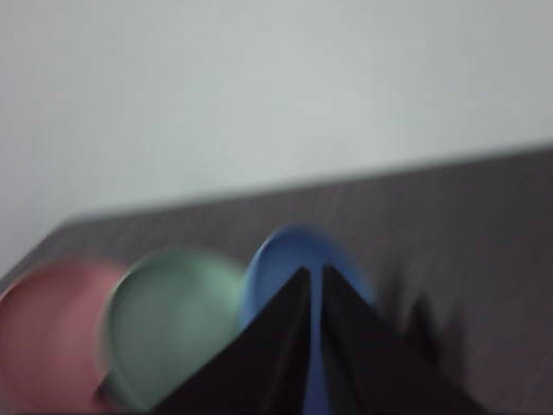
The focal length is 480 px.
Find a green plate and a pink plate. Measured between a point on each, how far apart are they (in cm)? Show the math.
Green plate: at (173, 308), depth ~ 51.9 cm
Pink plate: at (40, 342), depth ~ 54.1 cm
Difference across the image ~ 16.1 cm
Depth difference = 54.1 - 51.9 = 2.2 cm
Distance = sqrt(difference across the image**2 + depth difference**2) = sqrt(16.1**2 + 2.2**2) = 16.2 cm
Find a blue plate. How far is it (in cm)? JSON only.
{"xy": [295, 248], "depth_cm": 46.2}
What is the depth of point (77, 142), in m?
1.016
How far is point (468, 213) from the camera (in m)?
0.678
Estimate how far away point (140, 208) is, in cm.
104.4
